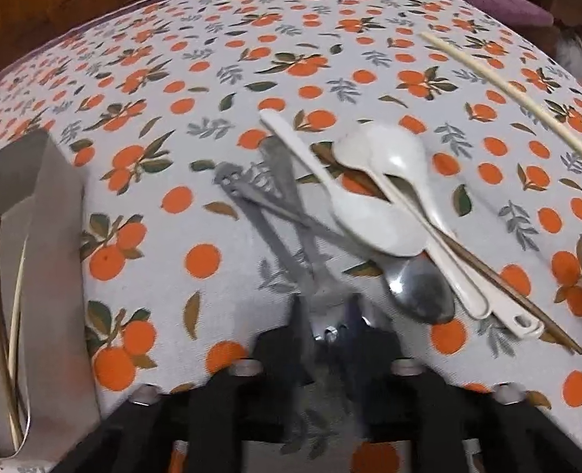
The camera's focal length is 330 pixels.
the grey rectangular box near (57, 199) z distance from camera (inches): 6.6
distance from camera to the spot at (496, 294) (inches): 5.9
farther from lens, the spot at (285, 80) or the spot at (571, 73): spot at (571, 73)
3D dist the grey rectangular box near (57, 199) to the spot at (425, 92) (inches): 11.3
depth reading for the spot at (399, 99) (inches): 9.5
